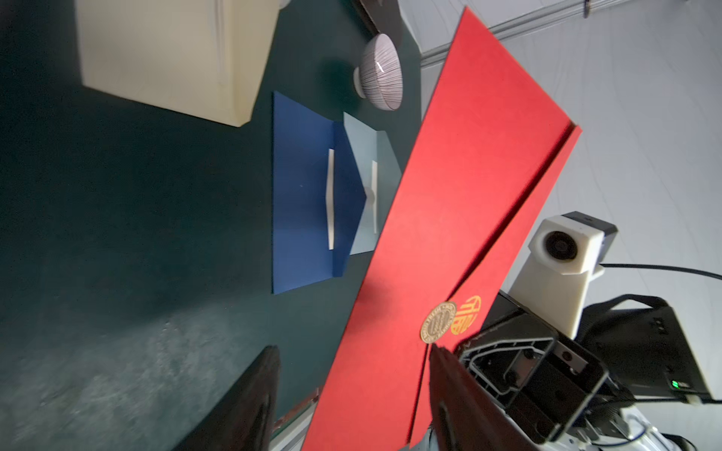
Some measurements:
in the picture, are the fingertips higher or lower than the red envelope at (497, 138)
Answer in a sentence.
The fingertips are lower in the picture.
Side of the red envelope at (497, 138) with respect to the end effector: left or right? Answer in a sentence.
Horizontally, the red envelope at (497, 138) is offset from the gripper to the right.
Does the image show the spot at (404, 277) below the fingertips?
No.
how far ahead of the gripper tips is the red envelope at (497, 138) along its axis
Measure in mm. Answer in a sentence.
Along the gripper's pointing direction, the red envelope at (497, 138) lies ahead of the fingertips by 38mm.
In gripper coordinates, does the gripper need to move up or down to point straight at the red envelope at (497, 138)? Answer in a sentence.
In the end effector's frame, pointing straight at the red envelope at (497, 138) requires the gripper to move up.
